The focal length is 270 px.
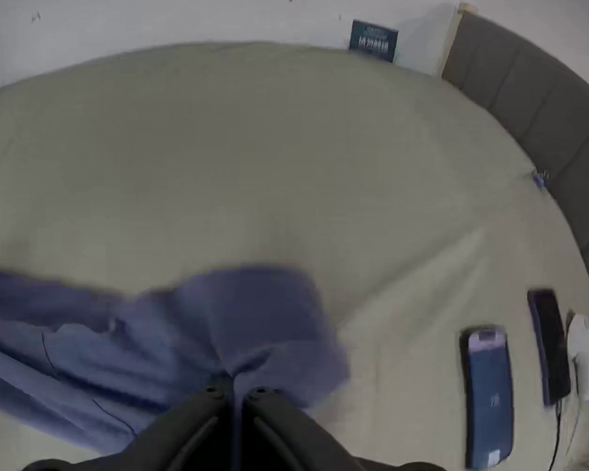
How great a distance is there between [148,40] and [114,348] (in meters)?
1.055

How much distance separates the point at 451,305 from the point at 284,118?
1.149ft

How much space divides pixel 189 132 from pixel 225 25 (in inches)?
27.31

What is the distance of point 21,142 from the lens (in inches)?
12.65

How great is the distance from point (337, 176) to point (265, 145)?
0.106 metres

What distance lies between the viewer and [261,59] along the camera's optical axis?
60.1cm

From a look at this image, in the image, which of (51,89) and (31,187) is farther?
(51,89)

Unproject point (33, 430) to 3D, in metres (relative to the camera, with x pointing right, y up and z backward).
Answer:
(-0.221, -0.172, -0.107)

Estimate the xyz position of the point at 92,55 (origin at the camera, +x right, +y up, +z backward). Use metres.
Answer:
(-0.735, 0.744, -0.680)

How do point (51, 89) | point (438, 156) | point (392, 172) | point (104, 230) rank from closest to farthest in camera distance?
point (104, 230)
point (392, 172)
point (438, 156)
point (51, 89)

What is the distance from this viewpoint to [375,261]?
0.882 feet

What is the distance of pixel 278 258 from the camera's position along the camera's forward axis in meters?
0.253

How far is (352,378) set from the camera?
0.199 m

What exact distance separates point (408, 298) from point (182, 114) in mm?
416

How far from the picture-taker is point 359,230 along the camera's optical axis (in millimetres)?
289

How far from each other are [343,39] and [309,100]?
61.0 cm

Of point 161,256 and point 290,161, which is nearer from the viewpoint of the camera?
point 161,256

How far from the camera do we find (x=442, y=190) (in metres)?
0.353

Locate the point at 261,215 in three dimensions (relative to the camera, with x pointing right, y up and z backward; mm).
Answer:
(-35, 22, -281)

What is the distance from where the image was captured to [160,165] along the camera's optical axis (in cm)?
30.7

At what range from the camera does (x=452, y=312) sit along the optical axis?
0.824ft

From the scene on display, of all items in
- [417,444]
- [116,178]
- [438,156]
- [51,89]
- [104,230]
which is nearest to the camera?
[417,444]

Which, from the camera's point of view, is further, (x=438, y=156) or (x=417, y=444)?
(x=438, y=156)
